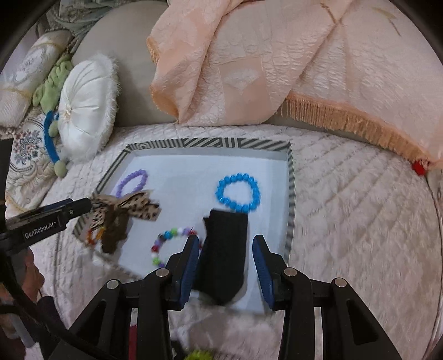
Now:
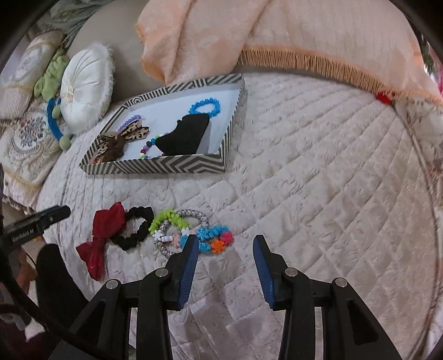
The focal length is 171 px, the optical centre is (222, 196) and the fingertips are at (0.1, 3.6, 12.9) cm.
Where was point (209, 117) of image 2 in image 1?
[247, 216]
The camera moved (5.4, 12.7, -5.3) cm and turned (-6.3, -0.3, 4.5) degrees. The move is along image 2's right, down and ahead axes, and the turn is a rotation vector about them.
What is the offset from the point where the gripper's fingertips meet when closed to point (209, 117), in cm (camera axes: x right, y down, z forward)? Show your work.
Match in image 1: (247, 216)
Lens distortion: too large to triangulate
Estimated depth ≈ 25.2 cm
Right of the camera ≈ -2.2 cm
Down from the camera ≈ -12.6 cm
Offset = (right, down, depth) − fingertips = (-2.2, -12.6, 25.2) − (0.1, 3.6, 12.9) = (-2.3, -16.2, 12.3) cm
Between the fingers? no
